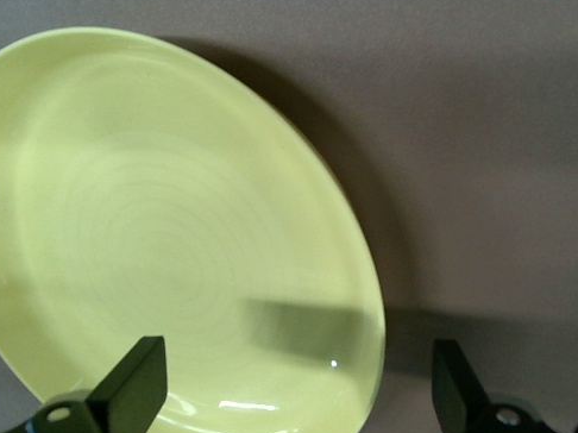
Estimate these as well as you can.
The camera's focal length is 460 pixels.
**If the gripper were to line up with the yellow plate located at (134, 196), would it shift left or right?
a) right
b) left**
b) left

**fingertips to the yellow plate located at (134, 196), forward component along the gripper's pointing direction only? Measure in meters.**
0.014 m

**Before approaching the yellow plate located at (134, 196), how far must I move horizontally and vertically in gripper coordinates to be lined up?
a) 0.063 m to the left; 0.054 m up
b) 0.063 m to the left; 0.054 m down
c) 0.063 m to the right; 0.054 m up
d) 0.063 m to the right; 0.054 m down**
a) 0.063 m to the left; 0.054 m up

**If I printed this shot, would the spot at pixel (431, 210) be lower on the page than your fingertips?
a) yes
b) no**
b) no

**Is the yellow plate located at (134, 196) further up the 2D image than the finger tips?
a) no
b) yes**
b) yes

